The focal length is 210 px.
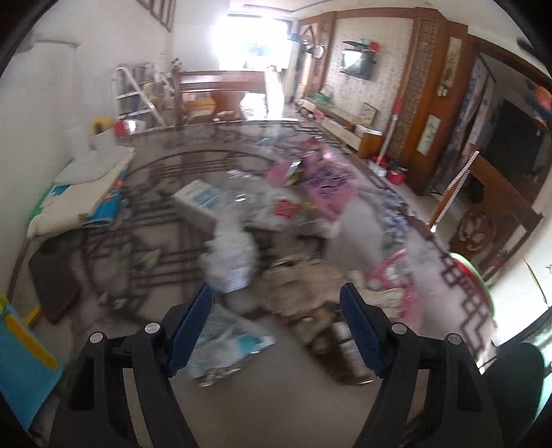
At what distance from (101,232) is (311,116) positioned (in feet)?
12.178

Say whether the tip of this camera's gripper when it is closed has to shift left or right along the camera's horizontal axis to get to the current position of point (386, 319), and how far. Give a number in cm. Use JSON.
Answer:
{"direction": "right", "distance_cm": 4.7}

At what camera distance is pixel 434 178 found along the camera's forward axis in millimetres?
1944

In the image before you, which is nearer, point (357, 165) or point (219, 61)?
point (357, 165)

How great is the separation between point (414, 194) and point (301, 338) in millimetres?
2501

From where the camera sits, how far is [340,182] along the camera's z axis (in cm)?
24.7

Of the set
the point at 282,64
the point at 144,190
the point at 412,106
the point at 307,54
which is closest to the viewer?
the point at 144,190

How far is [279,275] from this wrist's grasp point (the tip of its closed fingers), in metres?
0.061

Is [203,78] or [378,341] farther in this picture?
[203,78]

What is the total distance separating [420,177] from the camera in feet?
6.493

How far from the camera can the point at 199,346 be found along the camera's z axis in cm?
16.0

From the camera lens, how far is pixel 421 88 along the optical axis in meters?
1.526

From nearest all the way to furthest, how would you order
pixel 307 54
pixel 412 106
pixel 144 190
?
1. pixel 144 190
2. pixel 412 106
3. pixel 307 54

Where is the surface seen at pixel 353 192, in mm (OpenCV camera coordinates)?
(97, -50, 250)

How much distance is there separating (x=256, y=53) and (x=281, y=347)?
538.9 centimetres

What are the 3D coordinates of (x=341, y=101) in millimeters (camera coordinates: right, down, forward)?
(1094, -2187, 2950)

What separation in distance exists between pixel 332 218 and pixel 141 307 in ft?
0.830

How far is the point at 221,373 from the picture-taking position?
0.493ft

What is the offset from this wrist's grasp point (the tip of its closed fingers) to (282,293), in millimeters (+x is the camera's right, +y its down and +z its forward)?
(6, 21, 59)

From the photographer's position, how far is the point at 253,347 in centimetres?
16.4

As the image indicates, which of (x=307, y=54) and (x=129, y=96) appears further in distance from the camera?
(x=307, y=54)

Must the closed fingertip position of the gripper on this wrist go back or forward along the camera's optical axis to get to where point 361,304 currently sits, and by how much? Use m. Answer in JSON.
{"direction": "back", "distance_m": 0.043}

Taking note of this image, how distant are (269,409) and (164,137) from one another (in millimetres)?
678

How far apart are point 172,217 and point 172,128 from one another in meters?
0.474

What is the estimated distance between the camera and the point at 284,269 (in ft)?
0.632

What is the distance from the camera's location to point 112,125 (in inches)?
12.97

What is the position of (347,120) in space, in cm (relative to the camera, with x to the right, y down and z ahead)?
(99.9, -155.6, 253.9)
